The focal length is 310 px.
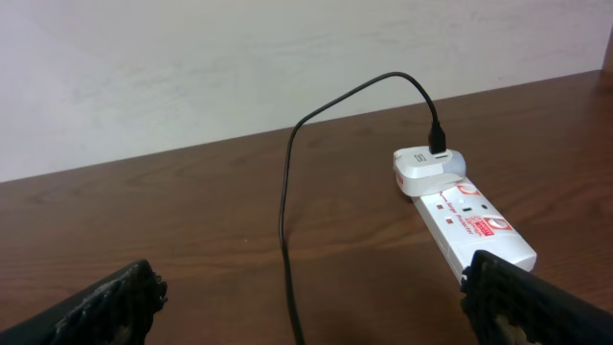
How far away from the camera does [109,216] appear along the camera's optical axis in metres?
0.473

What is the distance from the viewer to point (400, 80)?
1.907ft

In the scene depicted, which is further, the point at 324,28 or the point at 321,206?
the point at 324,28

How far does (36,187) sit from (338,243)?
646mm

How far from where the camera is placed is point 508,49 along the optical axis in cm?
55.6

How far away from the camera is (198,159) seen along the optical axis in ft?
1.894

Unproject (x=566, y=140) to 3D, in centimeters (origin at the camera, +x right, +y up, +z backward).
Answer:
(34.1, 3.9, -39.8)

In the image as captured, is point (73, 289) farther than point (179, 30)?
No

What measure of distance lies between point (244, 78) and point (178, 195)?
9.34 inches

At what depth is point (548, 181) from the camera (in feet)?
1.129

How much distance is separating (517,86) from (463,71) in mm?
105

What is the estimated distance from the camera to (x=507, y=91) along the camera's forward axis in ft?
1.840

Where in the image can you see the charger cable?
(284, 241)

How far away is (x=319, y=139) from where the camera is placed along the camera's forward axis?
550 millimetres

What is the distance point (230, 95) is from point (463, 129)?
0.402m

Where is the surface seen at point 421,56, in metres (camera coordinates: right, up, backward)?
(0.214, 0.208, -0.560)

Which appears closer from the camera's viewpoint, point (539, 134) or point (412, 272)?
point (412, 272)

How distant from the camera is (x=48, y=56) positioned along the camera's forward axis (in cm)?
53.8
